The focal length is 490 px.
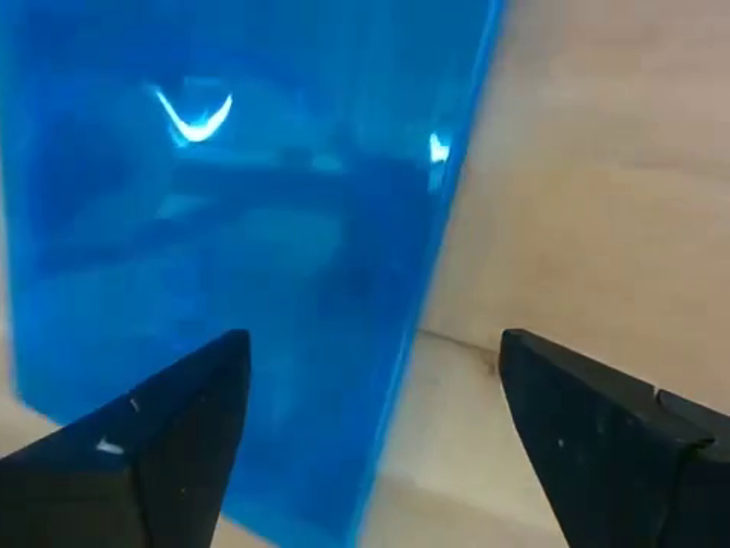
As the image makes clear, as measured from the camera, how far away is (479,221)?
11.3 cm

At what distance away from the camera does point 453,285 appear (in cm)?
12.1

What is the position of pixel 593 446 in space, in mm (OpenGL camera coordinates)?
(36, -27, -80)

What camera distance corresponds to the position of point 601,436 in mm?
78

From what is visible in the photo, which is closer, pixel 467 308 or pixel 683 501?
pixel 683 501

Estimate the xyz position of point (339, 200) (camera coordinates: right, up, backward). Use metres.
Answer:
(-0.006, 0.018, -0.124)

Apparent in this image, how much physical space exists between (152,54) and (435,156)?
0.273 ft

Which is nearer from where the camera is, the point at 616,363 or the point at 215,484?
the point at 215,484

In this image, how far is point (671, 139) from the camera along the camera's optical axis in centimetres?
9.6

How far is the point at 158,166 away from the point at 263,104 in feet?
0.130

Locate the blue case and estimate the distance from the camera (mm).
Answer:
(221, 198), 136 mm

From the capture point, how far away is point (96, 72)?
0.458 feet

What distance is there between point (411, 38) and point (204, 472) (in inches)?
3.74

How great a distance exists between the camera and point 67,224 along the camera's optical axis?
15.9 centimetres

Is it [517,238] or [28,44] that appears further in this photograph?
[28,44]

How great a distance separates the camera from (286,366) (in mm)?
142

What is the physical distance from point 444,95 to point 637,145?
4.0 centimetres

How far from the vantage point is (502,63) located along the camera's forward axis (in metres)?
0.102
